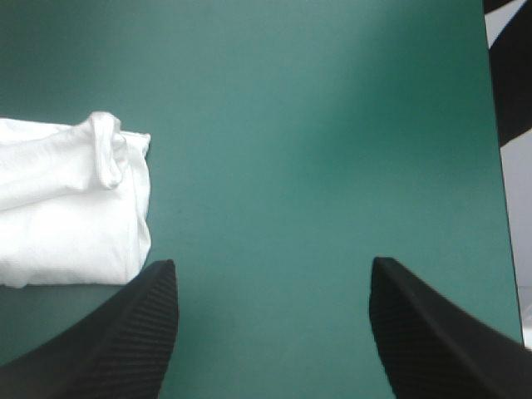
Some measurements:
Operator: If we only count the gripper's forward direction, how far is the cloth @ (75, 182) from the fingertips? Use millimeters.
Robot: 219 mm
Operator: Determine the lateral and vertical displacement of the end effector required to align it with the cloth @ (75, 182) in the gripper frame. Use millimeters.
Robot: left by 161 mm, down by 51 mm
